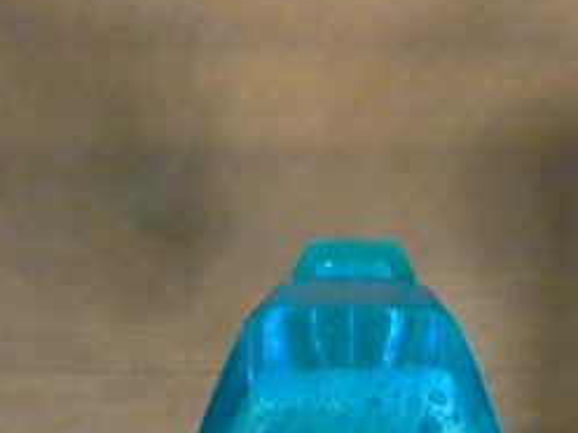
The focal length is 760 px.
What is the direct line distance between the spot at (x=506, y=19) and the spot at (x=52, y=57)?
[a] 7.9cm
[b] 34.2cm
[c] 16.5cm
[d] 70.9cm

c

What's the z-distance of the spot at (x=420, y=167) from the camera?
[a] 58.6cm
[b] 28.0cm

b

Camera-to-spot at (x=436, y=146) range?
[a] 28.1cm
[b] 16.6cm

a

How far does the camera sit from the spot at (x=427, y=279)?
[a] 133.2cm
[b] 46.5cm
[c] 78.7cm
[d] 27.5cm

d

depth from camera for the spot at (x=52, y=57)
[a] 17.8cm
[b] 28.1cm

b

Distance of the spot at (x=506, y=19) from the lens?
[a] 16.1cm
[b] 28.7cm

b

